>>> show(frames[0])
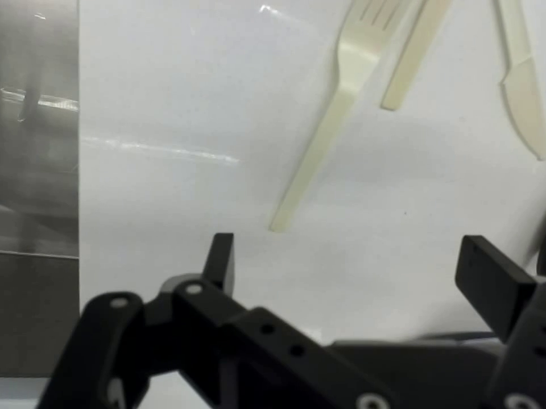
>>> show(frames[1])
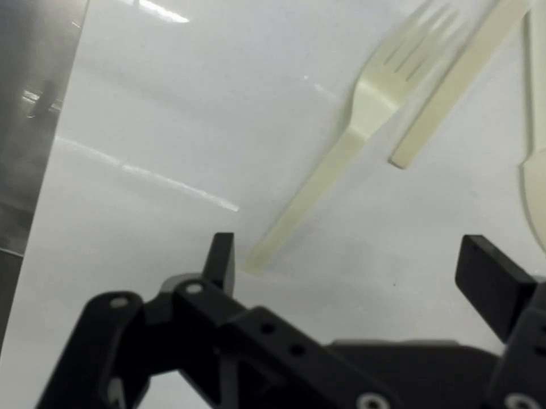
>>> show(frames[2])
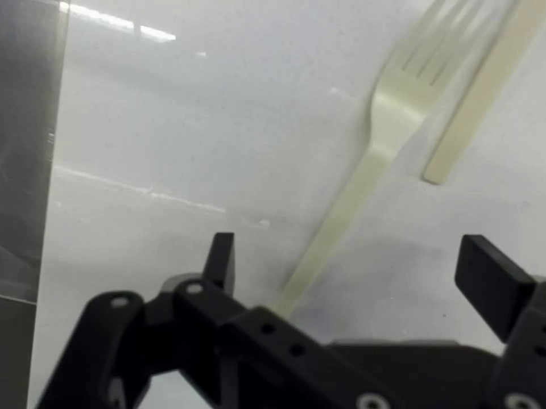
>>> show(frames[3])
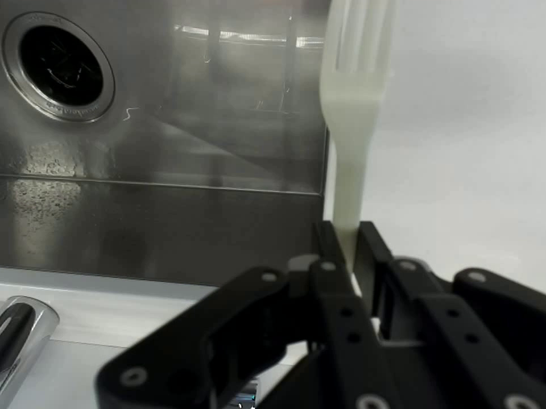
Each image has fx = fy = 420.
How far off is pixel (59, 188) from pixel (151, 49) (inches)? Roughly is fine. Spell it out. Eight inches.
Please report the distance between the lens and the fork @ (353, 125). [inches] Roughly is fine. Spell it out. Six inches.
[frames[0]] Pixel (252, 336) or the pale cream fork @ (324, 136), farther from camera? The pale cream fork @ (324, 136).
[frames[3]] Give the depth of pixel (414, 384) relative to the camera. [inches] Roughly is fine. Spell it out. Three inches.
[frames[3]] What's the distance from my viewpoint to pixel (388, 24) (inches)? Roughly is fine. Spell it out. Six inches.
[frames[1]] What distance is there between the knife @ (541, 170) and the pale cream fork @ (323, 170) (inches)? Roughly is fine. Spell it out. Four inches.
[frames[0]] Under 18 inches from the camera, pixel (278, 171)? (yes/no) Yes.
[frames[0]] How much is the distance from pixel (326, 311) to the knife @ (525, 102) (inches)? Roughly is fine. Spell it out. Seven inches.
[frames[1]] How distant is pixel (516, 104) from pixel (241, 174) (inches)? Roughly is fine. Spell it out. Five inches.
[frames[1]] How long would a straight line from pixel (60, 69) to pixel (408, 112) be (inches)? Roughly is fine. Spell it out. Eleven inches.
